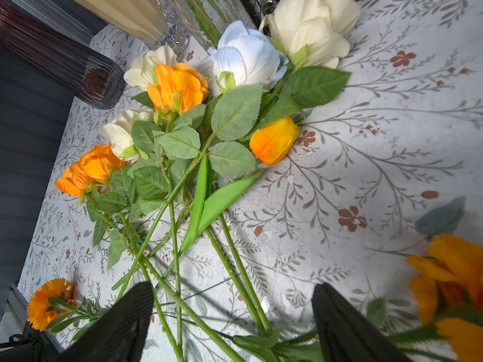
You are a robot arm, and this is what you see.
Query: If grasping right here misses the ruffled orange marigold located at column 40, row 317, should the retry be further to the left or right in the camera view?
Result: left
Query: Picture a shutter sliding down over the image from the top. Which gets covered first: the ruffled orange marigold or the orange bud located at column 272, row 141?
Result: the orange bud
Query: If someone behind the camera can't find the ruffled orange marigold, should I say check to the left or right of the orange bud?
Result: left
